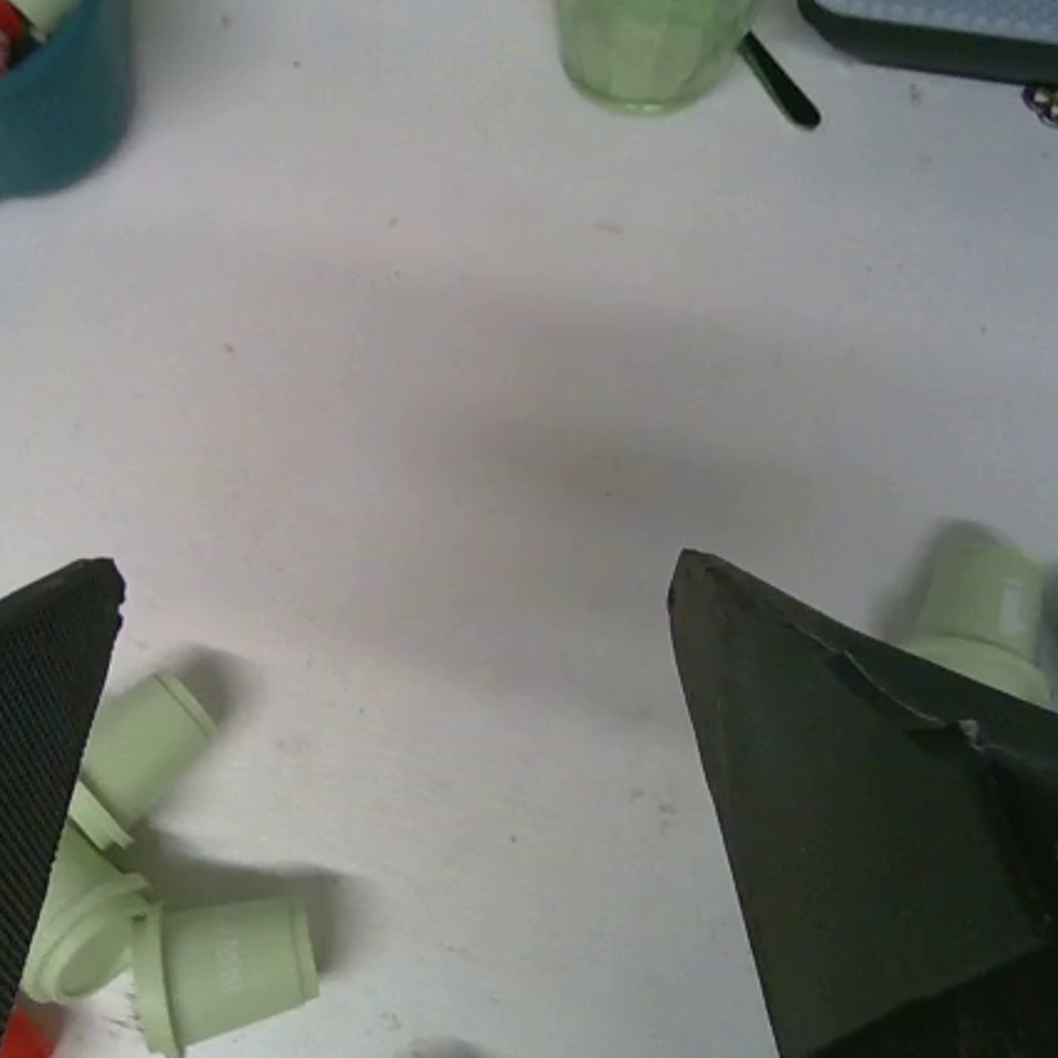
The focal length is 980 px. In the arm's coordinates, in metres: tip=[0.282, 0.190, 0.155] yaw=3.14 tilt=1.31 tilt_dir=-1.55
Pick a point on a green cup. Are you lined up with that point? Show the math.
Green cup: at (219, 969)
Going straight down, the gripper lands at: (433, 739)
Error right in the image ≈ -0.050 m
Error up in the image ≈ -0.057 m
Image right, in the arm's axes = (cos(yaw), sin(yaw)) = (cos(3.14), sin(3.14)) = (-1.000, 0.002)
Image up, in the arm's axes = (-sin(yaw), cos(yaw)) = (-0.002, -1.000)
Move = error right × image right + error up × image up = -0.050 × (-1.000, 0.002) + (-0.057) × (-0.002, -1.000) = (0.050, 0.057) m
Goal = tip + move = (0.282, 0.190) + (0.050, 0.057) = (0.332, 0.247) m
Length of the move = √(0.050² + 0.057²) = 0.076 m
Lined up (within 0.02 m)? 0.076 ≥ 0.02, so no
